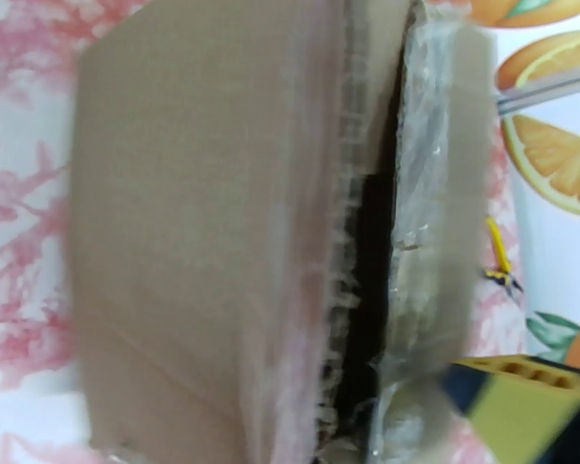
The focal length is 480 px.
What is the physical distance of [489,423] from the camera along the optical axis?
0.18 meters

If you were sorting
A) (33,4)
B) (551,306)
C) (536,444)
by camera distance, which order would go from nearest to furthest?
(536,444), (33,4), (551,306)

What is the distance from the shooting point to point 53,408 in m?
0.28

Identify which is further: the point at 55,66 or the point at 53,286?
the point at 55,66

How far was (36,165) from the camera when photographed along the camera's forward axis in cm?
30.7

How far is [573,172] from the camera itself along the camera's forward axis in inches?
27.71

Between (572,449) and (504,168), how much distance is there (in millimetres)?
683

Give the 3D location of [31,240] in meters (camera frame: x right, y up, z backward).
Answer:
(-0.177, -0.002, -0.297)

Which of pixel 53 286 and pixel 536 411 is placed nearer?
pixel 536 411

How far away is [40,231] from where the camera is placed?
30.2 centimetres

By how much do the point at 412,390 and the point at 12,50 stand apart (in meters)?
0.36

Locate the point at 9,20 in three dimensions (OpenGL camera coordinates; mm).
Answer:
(-220, 177, -303)

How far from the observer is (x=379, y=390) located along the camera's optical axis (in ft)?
0.55

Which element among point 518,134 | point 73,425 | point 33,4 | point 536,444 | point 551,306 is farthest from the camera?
point 518,134

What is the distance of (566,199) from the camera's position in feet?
2.34

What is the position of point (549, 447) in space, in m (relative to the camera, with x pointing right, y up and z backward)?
(0.105, -0.083, -0.157)

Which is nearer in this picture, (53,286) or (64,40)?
(53,286)

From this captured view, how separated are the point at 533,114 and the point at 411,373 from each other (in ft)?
2.48

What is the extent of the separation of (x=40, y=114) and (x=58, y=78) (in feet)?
0.11

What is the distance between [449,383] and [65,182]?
0.931 feet

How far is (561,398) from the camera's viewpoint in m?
0.16

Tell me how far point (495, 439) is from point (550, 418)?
0.092 ft

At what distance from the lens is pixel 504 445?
17.2 centimetres
